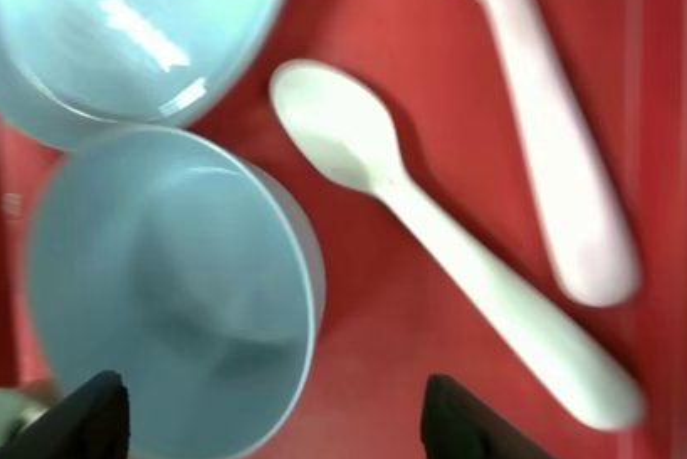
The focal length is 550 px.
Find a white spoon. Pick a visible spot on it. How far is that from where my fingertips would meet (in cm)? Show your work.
Where the fingertips would meet: at (272, 398), depth ≈ 9.5 cm
White spoon: at (333, 115), depth ≈ 19.0 cm
Ahead = object depth − fingertip depth = 19.0 − 9.5 = 9.5 cm
Right of the fingertips ≈ 2.1 cm
Down from the fingertips ≈ -6.4 cm
Straight-line distance = √(ahead² + right² + down²) = √(9.5² + 2.1² + (-6.4)²) = 11.6 cm
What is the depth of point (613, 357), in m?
0.17
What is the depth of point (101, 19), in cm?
23.6
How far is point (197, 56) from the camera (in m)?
0.22
